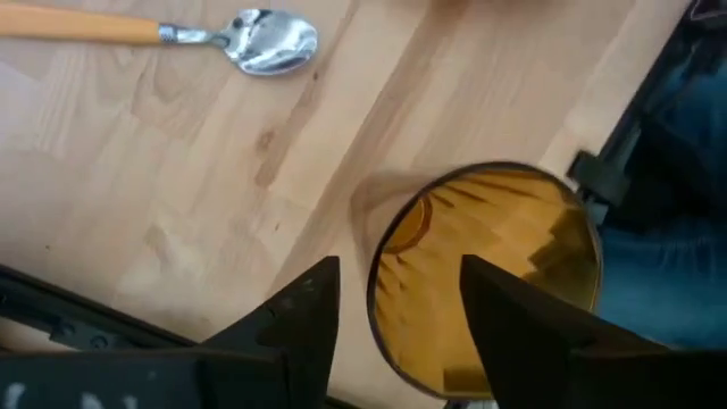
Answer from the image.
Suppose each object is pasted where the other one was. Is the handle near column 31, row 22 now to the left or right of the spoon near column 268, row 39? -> right
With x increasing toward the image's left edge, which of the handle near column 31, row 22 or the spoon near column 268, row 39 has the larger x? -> the handle
